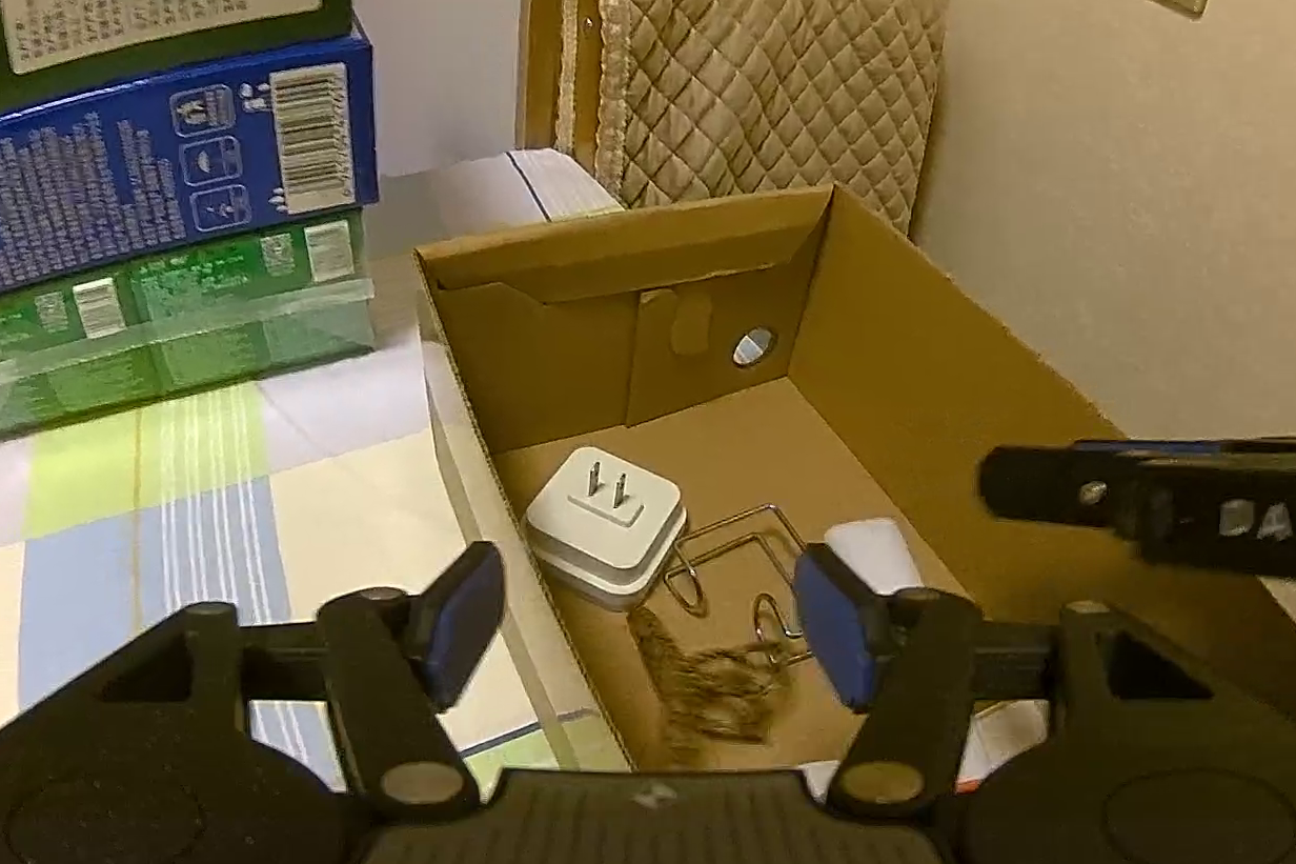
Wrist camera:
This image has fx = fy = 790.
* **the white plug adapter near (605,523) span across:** 6.4 cm.
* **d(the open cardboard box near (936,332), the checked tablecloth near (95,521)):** 42.3 cm.
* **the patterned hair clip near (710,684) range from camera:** 30.9 cm.
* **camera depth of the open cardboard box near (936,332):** 34.0 cm.
